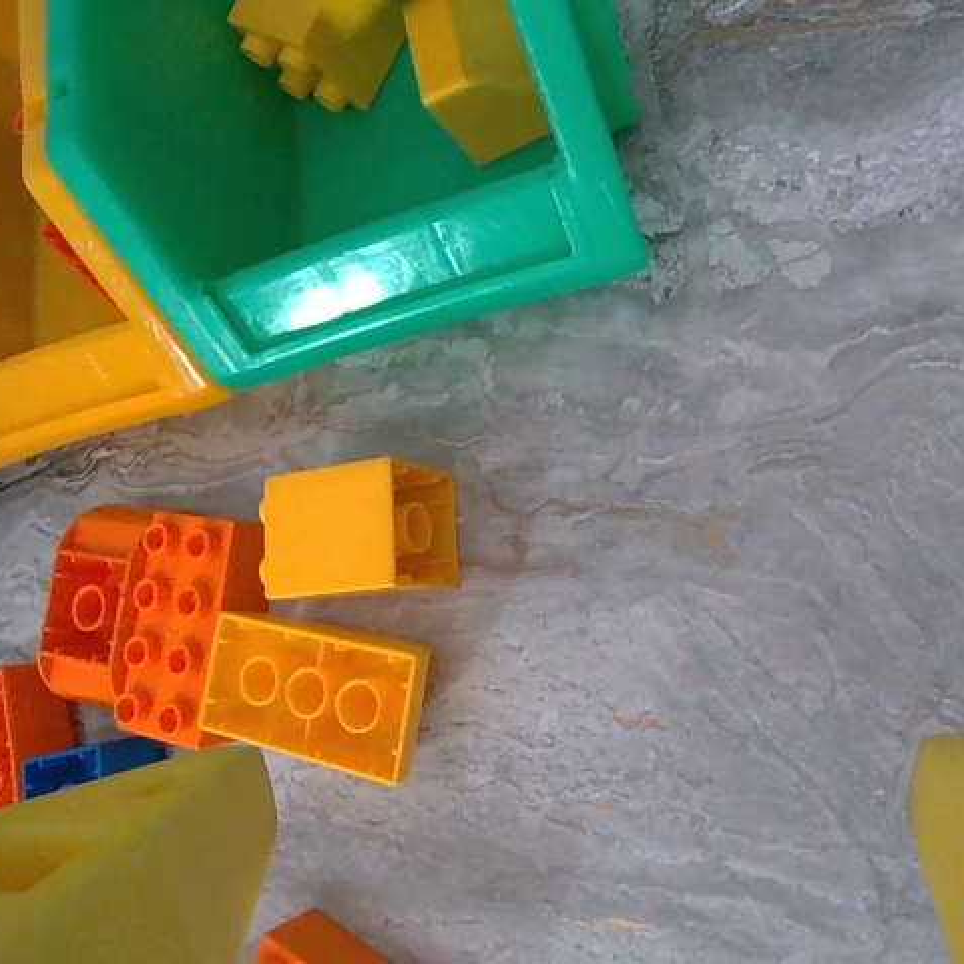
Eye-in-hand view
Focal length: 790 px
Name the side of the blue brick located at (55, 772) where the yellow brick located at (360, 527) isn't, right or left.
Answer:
left
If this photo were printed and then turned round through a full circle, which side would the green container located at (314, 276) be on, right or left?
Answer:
left
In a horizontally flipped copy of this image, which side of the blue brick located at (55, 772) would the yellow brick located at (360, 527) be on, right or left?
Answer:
left
